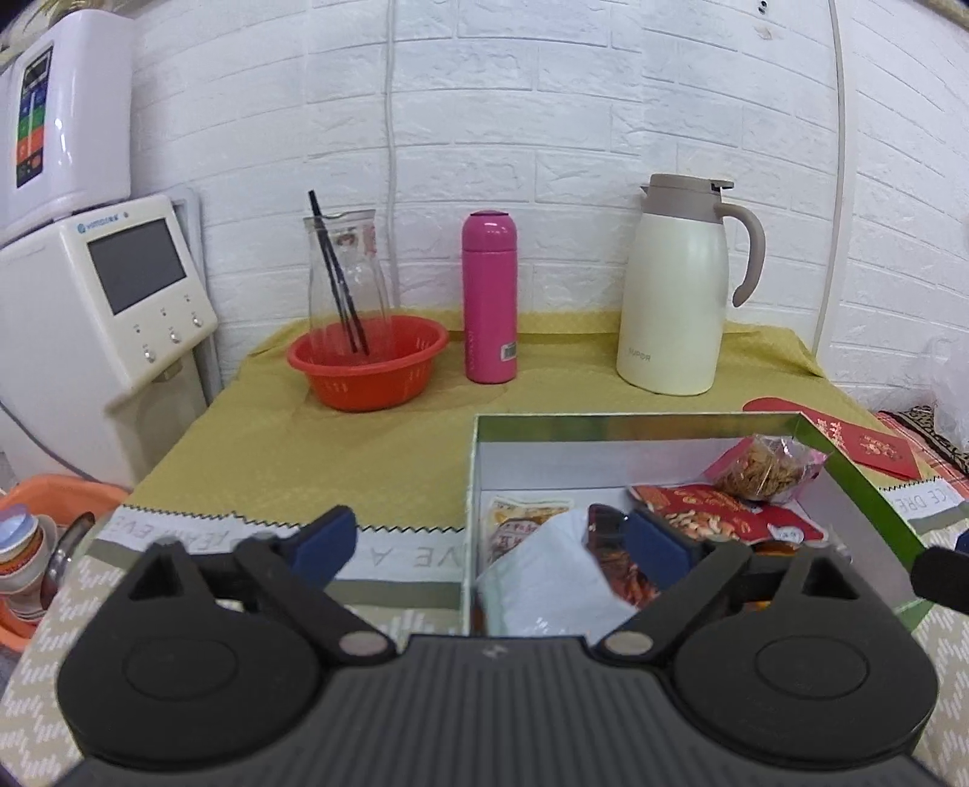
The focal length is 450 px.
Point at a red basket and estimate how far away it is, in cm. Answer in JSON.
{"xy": [388, 384], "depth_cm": 45.0}
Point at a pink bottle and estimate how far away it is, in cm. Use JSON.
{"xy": [489, 238], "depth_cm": 46.9}
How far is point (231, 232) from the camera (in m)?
0.522
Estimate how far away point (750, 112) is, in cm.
46.4
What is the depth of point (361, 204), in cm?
52.4
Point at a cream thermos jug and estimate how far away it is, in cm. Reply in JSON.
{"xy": [674, 293], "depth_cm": 47.3}
